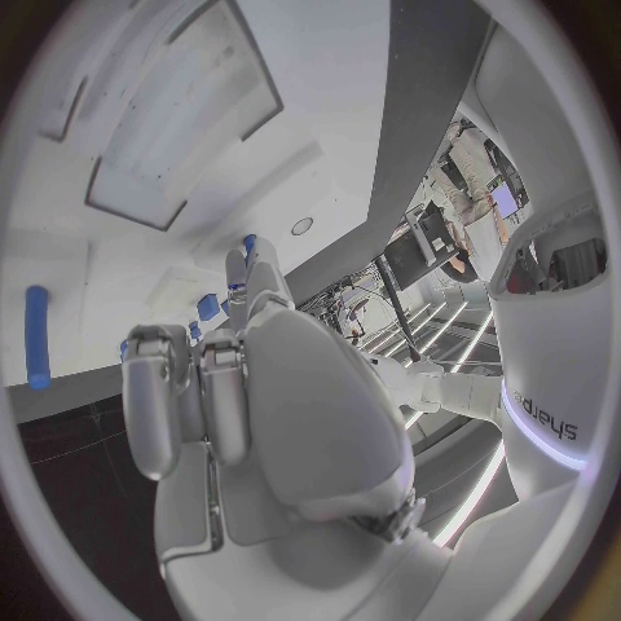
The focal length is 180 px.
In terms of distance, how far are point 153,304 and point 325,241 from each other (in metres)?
0.209

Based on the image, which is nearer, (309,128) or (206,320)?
(309,128)

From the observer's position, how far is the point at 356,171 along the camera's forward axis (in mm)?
126

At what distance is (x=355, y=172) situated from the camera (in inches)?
5.02

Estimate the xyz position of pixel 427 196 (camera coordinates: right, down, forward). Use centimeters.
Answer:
(89.4, -66.5, 97.5)

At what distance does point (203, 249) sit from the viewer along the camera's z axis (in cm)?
11.2

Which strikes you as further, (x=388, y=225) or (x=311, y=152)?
(x=388, y=225)

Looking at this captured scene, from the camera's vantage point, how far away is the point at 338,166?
4.38 inches

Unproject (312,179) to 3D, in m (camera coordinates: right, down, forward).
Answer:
(0.006, -0.075, 0.111)

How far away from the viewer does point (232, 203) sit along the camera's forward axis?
0.092 metres

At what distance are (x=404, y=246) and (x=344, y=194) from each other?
1291 mm

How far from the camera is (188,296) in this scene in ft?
0.496

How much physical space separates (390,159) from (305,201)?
0.094 m

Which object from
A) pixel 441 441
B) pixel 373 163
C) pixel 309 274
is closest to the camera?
pixel 373 163

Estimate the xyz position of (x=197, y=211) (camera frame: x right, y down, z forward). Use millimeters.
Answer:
(-61, -45, 83)

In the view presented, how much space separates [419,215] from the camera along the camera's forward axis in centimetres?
109.1

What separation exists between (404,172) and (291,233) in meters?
0.150

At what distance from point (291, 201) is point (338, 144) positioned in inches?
1.85

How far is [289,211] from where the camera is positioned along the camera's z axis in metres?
0.130

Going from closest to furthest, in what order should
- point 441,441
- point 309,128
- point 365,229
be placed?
1. point 309,128
2. point 365,229
3. point 441,441

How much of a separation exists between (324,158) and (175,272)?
0.127 meters

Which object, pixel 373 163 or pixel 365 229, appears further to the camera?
pixel 365 229

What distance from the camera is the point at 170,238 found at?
3.36 inches
